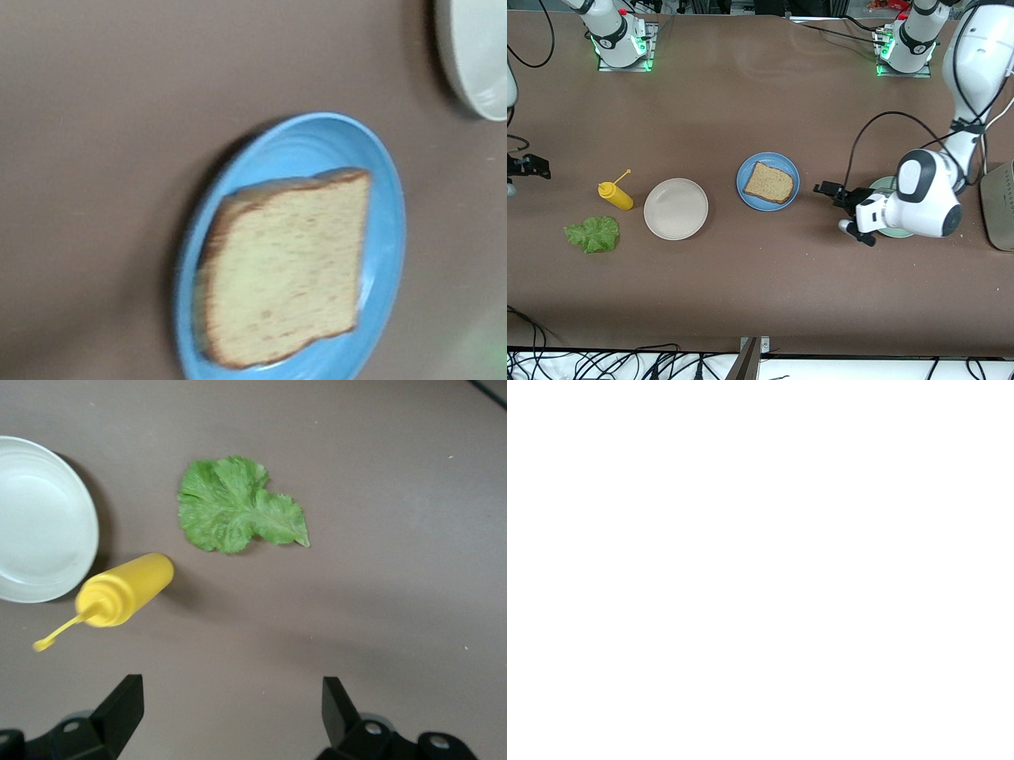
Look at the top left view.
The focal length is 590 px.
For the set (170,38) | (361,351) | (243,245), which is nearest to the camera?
(170,38)

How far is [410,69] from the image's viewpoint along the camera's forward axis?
453mm

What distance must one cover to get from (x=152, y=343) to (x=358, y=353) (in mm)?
170

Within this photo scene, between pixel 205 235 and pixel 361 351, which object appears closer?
pixel 205 235

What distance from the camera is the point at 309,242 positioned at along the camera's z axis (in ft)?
1.204

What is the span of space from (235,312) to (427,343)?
28.4 centimetres

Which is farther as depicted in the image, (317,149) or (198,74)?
(317,149)

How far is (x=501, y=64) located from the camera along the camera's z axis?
0.537 meters

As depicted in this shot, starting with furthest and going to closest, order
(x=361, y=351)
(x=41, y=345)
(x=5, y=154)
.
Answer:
1. (x=361, y=351)
2. (x=41, y=345)
3. (x=5, y=154)

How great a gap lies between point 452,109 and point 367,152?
0.474ft

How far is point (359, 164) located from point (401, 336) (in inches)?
7.14

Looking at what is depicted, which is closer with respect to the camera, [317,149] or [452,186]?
[317,149]

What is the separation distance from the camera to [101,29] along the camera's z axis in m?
0.273

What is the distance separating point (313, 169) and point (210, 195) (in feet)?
0.321

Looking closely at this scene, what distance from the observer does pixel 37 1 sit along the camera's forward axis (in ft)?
0.820

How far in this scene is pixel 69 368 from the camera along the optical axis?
0.283m

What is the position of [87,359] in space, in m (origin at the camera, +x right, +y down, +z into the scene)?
(-0.084, 0.086, 0.290)

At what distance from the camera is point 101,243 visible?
288 millimetres

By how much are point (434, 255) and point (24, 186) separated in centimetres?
38.0

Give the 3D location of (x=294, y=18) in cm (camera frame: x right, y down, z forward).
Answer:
(2.4, -10.2, 36.0)

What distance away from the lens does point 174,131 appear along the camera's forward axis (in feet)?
1.015

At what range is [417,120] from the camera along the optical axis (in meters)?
0.472

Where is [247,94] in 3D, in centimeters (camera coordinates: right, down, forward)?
(-0.4, -5.4, 34.2)
